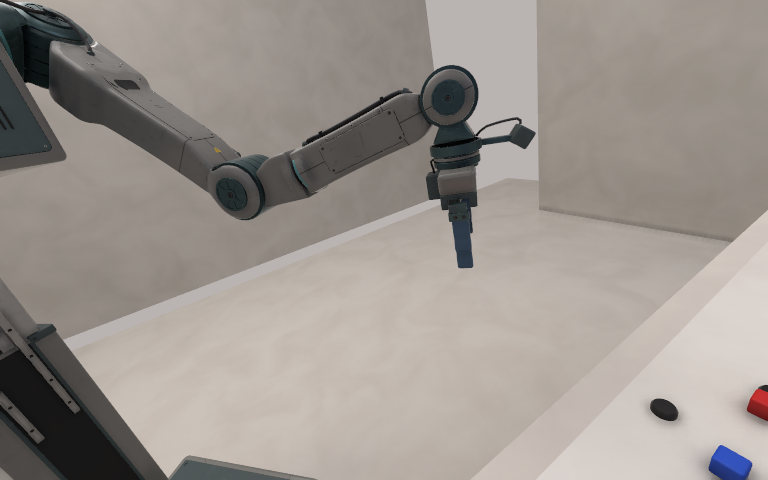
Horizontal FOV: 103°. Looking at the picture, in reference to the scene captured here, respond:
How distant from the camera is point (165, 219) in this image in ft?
8.784

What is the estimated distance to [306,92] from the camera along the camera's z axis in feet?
9.836

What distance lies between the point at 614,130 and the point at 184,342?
11.218 ft

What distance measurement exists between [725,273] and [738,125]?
1.935 metres

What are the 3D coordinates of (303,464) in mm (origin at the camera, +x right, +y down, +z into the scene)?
(-310, 864, 1174)

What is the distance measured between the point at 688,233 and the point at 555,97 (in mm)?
1368

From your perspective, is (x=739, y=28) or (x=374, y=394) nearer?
(x=374, y=394)

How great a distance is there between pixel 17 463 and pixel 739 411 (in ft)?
3.538

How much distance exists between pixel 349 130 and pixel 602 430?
48.2cm

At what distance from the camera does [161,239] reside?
8.851ft

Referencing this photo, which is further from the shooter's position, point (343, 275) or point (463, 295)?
point (343, 275)

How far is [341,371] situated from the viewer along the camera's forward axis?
1.573 metres

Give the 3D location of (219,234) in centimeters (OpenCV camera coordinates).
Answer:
(-157.4, -5.3, 291.6)

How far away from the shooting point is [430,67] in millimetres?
3602

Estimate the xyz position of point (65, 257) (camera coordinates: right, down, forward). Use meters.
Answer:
(-2.522, 0.139, 2.413)

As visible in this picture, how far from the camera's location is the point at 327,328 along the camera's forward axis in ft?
6.341

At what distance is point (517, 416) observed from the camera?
3.855 feet

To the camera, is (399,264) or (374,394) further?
(399,264)

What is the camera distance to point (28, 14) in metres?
0.469

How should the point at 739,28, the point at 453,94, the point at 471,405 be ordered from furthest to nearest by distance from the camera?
the point at 739,28
the point at 471,405
the point at 453,94

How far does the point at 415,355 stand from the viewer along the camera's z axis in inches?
61.83

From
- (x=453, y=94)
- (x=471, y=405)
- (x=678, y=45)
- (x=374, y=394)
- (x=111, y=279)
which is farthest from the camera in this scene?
(x=111, y=279)

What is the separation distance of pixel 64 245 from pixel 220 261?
3.594ft
